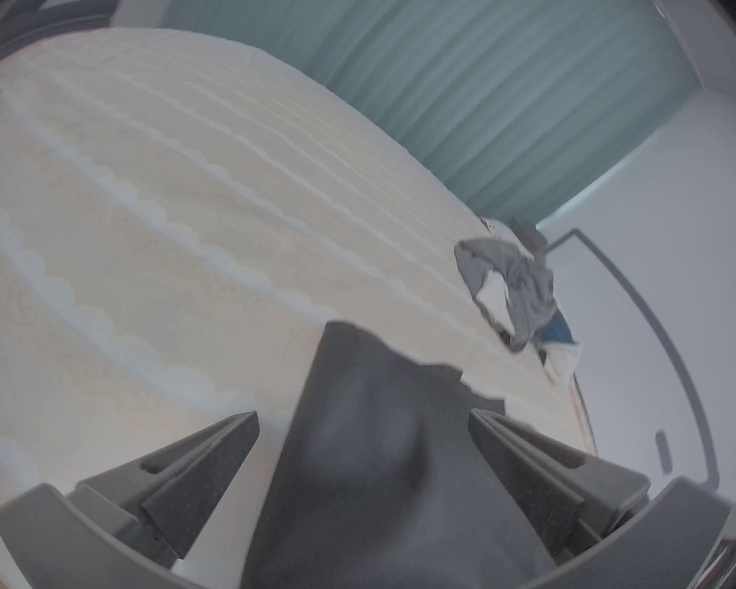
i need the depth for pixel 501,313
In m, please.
Close to 0.360 m.
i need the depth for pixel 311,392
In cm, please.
It's about 11.0 cm away.
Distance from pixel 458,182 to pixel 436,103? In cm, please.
50.7 cm or so.
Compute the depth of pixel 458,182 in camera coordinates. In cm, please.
135.7 cm or so.
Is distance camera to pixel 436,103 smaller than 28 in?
No.
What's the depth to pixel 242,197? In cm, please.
Approximately 16.8 cm.
